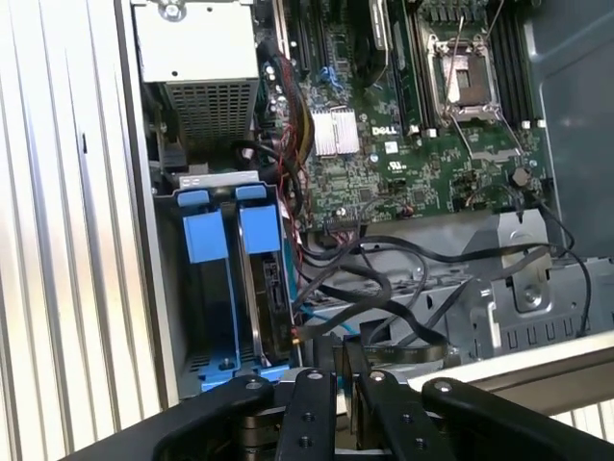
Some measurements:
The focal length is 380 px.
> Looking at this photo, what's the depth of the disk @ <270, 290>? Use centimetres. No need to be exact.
22
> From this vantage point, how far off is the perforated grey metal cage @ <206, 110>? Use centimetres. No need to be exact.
25
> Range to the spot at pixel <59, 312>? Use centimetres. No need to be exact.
33
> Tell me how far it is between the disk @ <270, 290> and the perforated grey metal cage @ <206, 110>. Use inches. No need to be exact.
5
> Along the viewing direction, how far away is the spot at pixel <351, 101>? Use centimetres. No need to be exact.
38
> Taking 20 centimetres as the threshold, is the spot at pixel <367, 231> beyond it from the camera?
Yes
